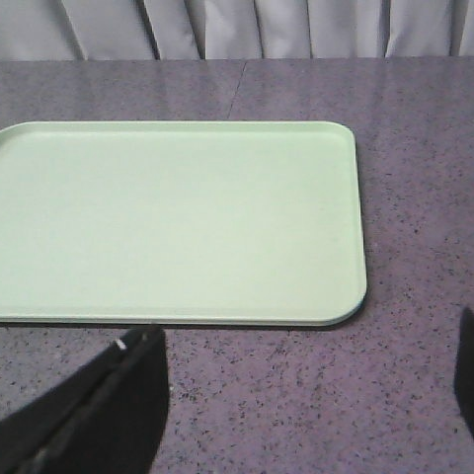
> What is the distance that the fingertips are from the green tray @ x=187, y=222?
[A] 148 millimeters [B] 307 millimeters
B
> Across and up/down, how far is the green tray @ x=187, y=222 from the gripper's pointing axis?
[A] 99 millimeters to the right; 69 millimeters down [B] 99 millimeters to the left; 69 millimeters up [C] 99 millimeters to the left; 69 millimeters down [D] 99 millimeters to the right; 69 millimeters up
C
